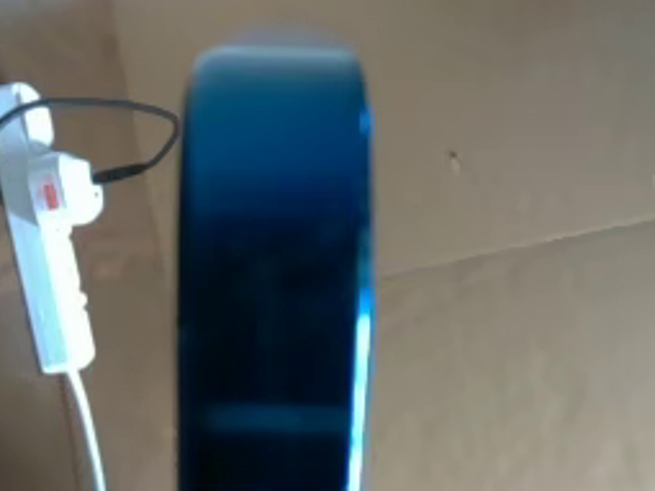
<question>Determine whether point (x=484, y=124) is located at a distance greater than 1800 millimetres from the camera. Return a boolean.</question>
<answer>false</answer>
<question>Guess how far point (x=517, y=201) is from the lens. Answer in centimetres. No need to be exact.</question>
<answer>97 centimetres or so.</answer>
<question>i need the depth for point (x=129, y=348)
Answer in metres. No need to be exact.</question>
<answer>Somewhere near 0.81 metres.</answer>
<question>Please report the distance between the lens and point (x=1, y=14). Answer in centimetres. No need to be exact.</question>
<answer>Maybe 65 centimetres.</answer>
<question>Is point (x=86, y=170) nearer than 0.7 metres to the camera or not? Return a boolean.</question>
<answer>true</answer>
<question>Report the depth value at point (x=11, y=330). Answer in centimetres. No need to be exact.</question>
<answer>Approximately 54 centimetres.</answer>
